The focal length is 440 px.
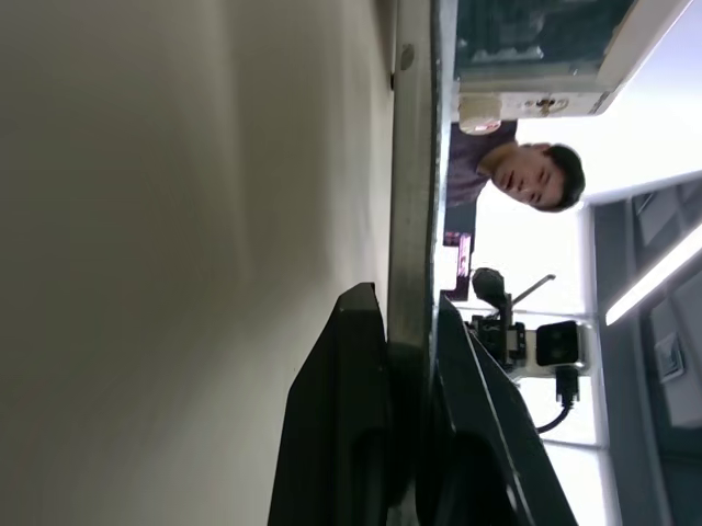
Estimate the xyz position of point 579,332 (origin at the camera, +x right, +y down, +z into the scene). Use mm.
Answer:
(208, 62, 391)

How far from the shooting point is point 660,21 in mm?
299

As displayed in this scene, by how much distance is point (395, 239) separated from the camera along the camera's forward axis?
62mm

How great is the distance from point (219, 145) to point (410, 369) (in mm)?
83

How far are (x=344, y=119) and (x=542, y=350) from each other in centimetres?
30.4

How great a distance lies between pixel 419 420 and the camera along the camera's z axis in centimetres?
6.3

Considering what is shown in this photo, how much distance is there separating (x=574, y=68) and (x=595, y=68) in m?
0.016

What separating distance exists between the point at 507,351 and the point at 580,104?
23.8 cm

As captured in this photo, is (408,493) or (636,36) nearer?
(408,493)

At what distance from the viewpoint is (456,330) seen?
7.2 centimetres

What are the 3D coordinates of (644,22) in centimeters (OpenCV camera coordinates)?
(20.9, -17.3, 30.4)

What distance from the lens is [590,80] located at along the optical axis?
1.196 feet

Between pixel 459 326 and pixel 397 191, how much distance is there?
27mm

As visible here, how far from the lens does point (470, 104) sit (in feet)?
1.365

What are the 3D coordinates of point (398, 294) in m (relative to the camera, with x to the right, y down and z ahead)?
(0.007, 0.004, 0.063)

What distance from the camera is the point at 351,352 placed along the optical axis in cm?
6.8

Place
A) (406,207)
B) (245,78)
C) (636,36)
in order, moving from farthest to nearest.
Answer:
1. (636,36)
2. (245,78)
3. (406,207)

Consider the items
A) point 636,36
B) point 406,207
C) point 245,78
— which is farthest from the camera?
point 636,36

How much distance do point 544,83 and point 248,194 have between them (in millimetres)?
346

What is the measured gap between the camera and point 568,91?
1.246ft

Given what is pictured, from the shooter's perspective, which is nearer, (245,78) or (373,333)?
(373,333)

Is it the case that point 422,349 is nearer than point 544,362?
Yes

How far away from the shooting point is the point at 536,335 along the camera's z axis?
1.318ft
